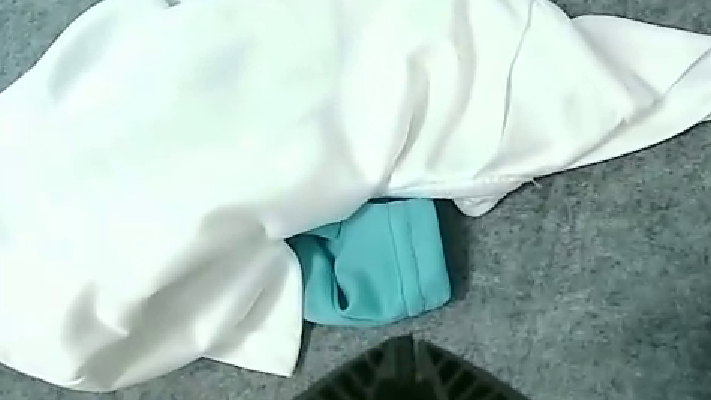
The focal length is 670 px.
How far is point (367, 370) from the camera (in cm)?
12.1
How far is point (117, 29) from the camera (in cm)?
27.5
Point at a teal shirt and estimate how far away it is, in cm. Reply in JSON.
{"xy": [374, 262], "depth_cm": 25.3}
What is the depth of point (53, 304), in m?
0.227
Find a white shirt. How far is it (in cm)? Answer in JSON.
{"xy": [249, 135], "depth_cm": 24.4}
